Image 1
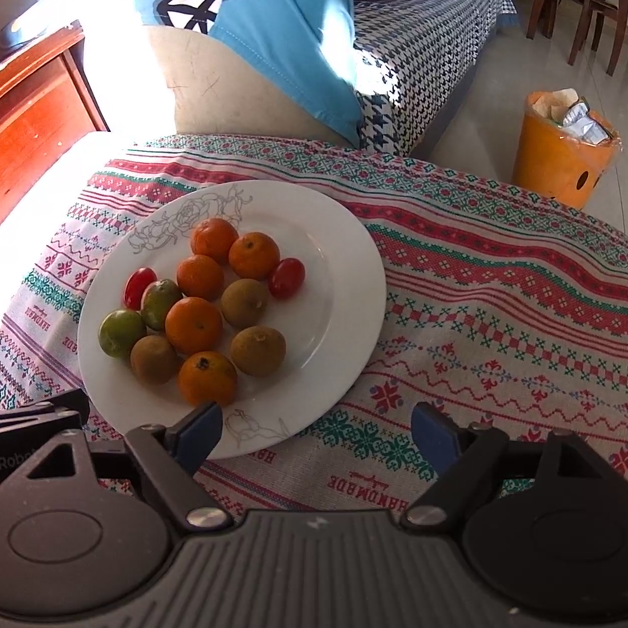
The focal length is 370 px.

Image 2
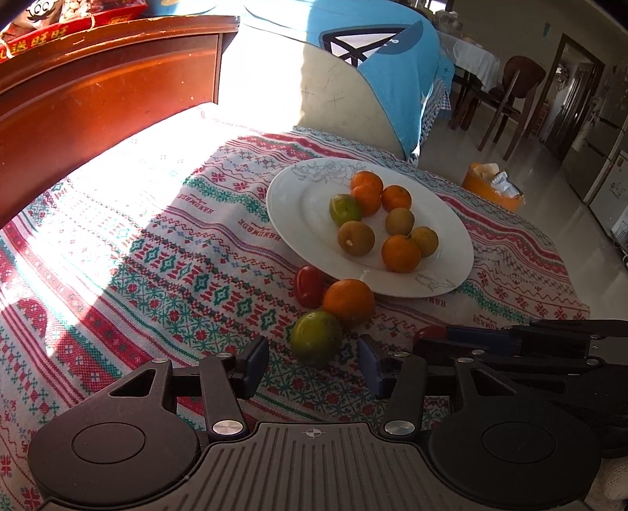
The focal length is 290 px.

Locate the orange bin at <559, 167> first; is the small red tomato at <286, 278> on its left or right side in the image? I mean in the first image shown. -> left
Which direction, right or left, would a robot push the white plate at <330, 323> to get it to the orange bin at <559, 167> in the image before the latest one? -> right
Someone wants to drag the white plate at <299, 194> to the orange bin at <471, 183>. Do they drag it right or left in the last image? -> right
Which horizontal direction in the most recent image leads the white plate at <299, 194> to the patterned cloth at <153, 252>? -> left
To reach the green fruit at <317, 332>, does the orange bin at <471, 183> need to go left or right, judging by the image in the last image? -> left
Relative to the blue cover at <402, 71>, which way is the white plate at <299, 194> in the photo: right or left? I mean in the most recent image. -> left
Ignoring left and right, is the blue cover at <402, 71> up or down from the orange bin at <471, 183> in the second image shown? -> up
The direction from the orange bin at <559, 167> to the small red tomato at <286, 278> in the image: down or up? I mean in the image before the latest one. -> down
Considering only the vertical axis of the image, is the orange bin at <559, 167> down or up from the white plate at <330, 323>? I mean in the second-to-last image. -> up
